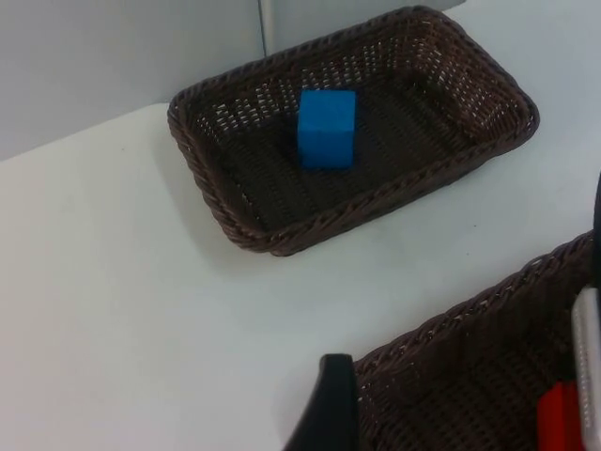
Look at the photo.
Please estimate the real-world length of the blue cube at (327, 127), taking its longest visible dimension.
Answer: It's about 7 centimetres long.
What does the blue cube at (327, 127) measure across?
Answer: Looks like 5 centimetres.
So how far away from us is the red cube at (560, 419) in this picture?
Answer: 37 centimetres, roughly.
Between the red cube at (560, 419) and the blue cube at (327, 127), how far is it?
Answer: About 28 centimetres, straight-line.
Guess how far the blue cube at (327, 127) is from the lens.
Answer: The blue cube at (327, 127) sits about 49 centimetres away.
